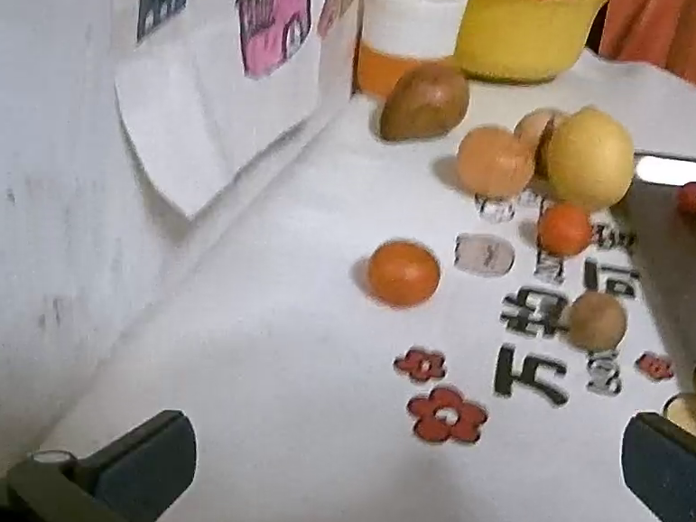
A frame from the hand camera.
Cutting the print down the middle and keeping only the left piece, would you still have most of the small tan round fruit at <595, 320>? no
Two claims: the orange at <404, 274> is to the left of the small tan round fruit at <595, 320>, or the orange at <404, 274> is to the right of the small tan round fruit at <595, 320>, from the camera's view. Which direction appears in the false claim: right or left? right
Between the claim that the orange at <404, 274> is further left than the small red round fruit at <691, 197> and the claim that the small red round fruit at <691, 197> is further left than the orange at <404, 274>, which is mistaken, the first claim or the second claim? the second claim
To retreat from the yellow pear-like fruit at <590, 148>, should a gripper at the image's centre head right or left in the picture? left
